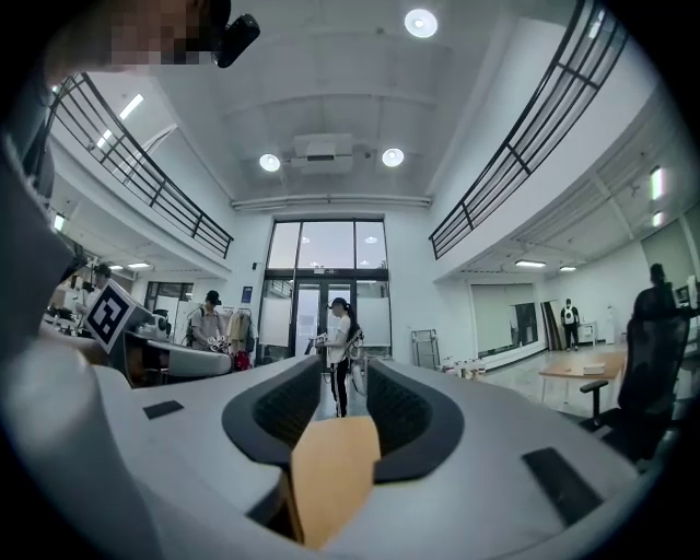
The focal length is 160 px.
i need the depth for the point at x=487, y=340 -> approximately 3.54 m
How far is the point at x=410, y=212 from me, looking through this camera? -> approximately 4.47 m
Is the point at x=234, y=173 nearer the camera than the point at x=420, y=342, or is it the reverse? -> the point at x=420, y=342
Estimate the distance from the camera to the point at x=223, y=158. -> approximately 3.35 m
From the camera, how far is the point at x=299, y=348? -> approximately 3.72 m
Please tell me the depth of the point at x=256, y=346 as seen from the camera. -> approximately 3.68 m
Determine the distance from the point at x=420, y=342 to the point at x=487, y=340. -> approximately 2.17 m
